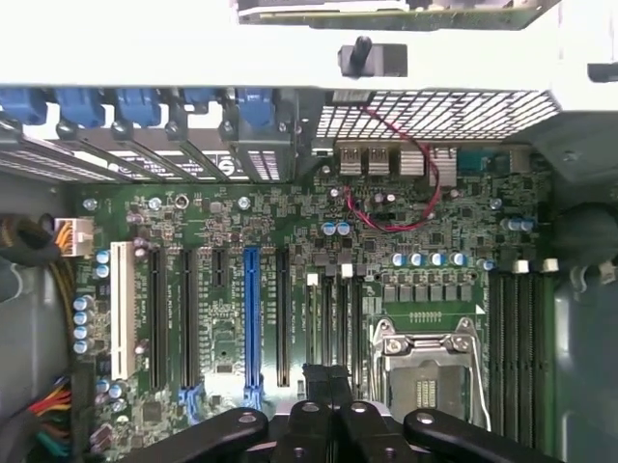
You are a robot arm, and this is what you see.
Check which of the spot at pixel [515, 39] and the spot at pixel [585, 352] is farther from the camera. The spot at pixel [585, 352].
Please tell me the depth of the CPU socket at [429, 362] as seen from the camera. 0.256 m.
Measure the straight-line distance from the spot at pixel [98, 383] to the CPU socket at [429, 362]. 0.218 m.
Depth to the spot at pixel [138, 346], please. 0.240 m.
